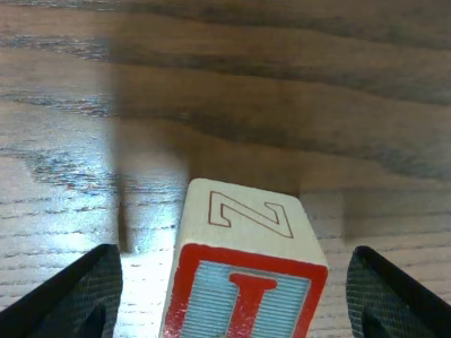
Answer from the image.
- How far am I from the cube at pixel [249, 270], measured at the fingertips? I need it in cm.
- 2.5 cm
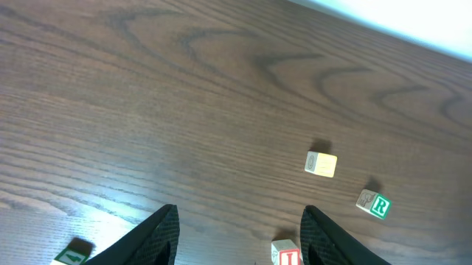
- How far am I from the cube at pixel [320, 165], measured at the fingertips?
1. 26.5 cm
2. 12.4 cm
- 1
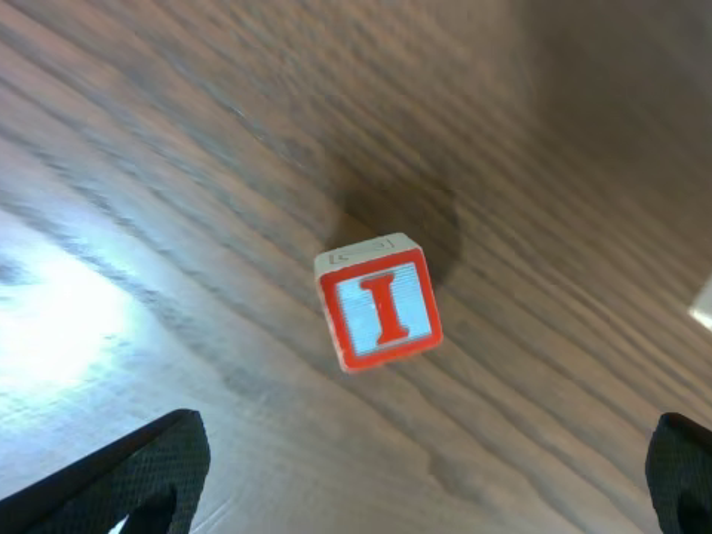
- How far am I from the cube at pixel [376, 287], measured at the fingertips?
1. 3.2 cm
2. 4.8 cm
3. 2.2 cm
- 2
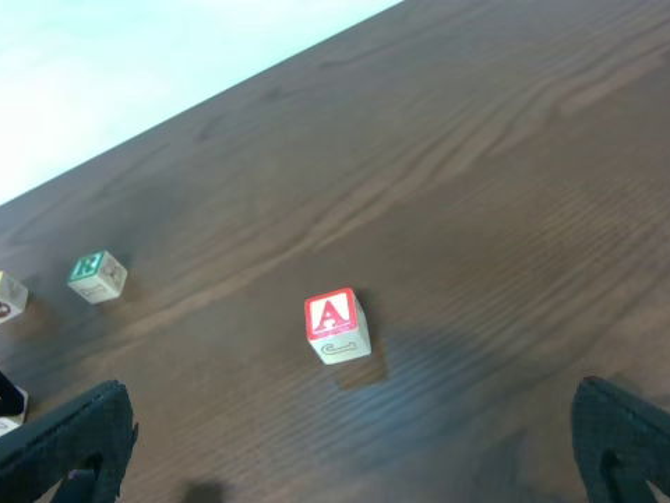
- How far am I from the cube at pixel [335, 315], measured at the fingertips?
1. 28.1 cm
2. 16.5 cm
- 2
